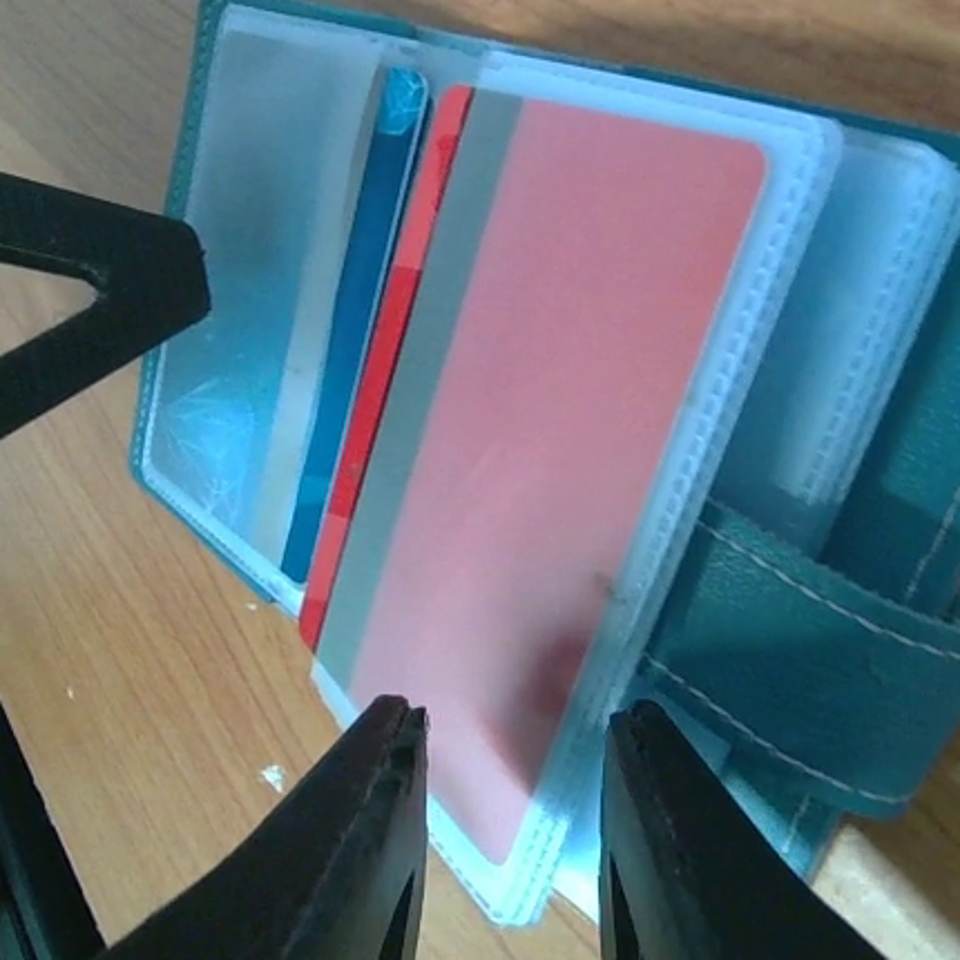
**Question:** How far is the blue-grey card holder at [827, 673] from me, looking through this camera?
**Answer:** around 8.1 centimetres

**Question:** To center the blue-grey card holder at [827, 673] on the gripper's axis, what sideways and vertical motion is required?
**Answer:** right 2.8 centimetres, up 1.6 centimetres

